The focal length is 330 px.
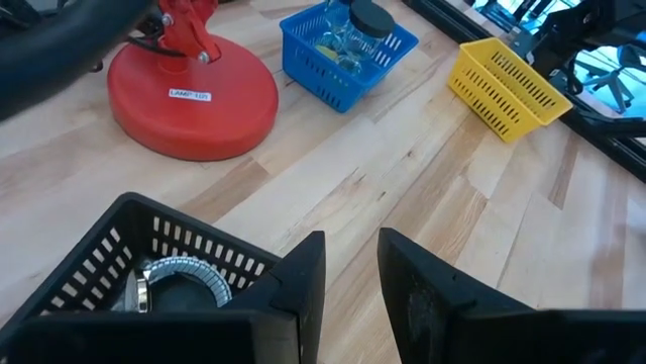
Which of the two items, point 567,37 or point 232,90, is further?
point 567,37

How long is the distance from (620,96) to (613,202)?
3.302m

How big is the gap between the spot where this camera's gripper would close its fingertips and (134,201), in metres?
0.144

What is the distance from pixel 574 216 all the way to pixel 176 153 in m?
0.467

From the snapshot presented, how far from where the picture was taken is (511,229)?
36.0 cm

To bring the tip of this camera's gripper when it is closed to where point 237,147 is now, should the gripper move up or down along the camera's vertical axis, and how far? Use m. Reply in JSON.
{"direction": "up", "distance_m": 0.052}

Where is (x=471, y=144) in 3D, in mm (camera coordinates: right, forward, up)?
(191, 424, 54)

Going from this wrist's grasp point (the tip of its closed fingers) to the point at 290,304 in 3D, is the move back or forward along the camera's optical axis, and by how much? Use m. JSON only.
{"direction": "back", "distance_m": 0.050}

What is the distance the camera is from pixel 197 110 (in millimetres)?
272

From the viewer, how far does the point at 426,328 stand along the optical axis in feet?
0.225

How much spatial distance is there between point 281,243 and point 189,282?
0.073 metres

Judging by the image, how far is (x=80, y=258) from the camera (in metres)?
0.166

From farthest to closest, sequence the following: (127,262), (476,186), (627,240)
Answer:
(627,240) → (476,186) → (127,262)

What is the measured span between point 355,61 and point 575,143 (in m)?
0.415

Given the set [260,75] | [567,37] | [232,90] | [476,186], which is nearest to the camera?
[232,90]

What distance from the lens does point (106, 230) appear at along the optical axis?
0.177 metres

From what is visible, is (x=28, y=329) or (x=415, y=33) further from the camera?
(x=415, y=33)

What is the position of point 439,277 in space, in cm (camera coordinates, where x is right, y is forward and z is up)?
(2.5, 7.1, -2.0)

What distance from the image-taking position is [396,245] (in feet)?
0.296

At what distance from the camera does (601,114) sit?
0.545 m

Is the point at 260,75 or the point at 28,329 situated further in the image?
the point at 260,75

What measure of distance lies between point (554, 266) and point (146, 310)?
0.388m

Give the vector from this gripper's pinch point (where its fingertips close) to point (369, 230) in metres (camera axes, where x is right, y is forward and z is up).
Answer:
(0.030, 0.188, -0.021)

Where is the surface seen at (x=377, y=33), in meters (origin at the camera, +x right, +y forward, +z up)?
(0.048, 0.301, 0.140)

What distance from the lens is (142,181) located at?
251mm

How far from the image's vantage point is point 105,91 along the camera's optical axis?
0.283 meters
